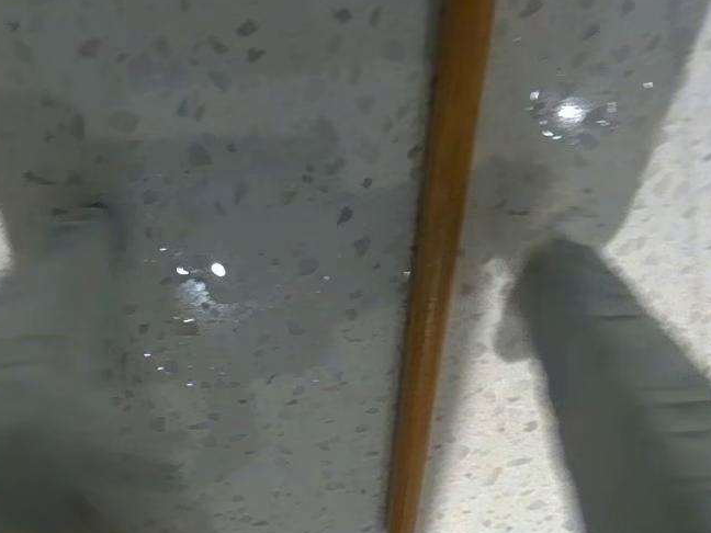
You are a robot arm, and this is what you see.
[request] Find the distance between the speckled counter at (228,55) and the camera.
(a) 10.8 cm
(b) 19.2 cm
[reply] (a) 10.8 cm
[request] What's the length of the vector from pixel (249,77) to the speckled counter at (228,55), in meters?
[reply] 0.005 m
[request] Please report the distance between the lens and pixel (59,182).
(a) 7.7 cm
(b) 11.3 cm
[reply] (b) 11.3 cm
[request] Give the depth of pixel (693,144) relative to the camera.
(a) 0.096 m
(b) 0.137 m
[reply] (b) 0.137 m
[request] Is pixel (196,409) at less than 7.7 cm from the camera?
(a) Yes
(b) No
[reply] (b) No
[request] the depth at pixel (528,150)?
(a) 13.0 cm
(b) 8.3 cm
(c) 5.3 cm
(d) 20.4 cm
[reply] (a) 13.0 cm
